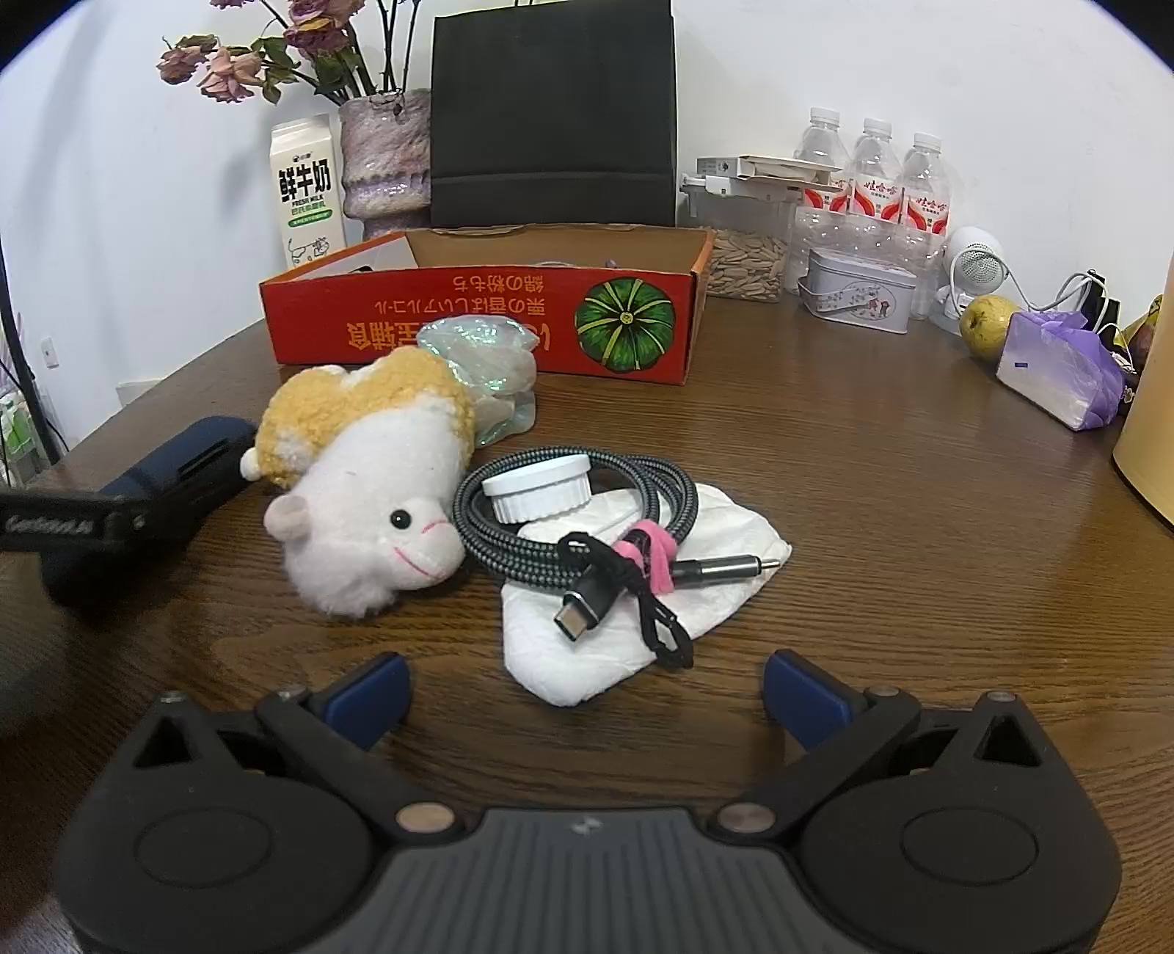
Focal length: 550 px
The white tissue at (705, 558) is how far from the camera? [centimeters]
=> 18.0 cm
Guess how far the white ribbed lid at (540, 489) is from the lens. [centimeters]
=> 19.1 cm
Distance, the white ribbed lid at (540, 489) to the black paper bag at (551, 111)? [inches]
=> 17.6 in
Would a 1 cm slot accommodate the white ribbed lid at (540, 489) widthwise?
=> no
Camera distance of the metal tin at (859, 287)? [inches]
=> 17.0 in
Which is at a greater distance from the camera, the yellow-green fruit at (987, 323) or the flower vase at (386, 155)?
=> the flower vase
